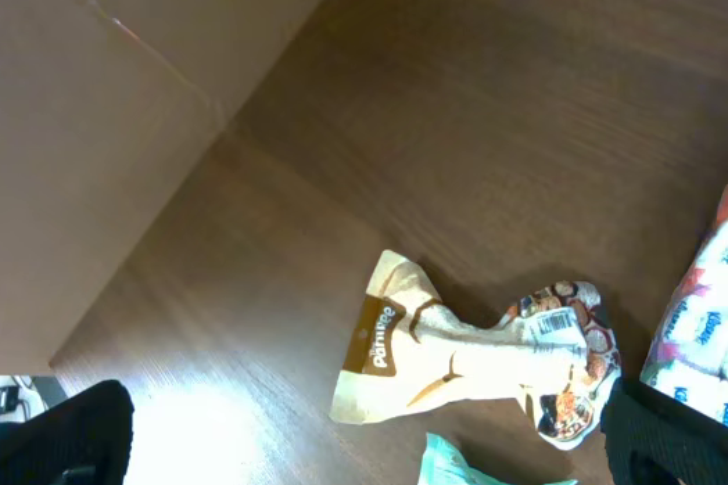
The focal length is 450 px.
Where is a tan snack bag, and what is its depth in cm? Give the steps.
Position in the image: (426, 362)
Endpoints: (352, 334), (615, 377)
Span in the image = √((615 - 352)² + (377 - 334)²) = 266 px
Real span ≈ 20.8 cm
Distance from the camera = focal length × real span / span in the image = 450 × 20.8 / 266 = 35.2 cm
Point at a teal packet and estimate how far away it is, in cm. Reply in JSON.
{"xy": [437, 474], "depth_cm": 34.1}
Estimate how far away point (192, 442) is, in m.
0.46
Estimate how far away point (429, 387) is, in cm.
37.3
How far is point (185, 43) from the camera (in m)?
0.48
